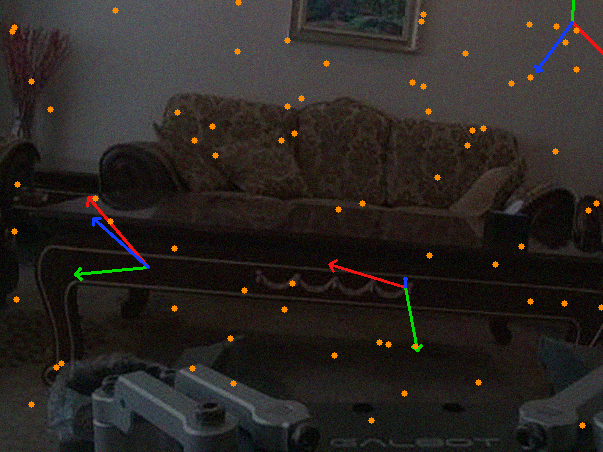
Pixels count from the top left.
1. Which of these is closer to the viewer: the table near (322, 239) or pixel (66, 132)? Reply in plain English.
Going with the table near (322, 239).
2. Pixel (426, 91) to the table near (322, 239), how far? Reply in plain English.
2.26 m
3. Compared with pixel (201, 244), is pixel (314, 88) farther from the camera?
Yep.
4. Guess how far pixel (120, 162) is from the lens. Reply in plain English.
Estimated at 2.88 m.
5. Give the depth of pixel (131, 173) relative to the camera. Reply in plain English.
I'd estimate 2.89 m.
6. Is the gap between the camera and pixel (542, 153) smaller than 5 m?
Yep.
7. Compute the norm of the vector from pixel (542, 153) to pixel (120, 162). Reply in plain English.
The distance is about 2.48 m.
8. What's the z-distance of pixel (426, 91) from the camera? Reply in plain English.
3.69 m from the camera.
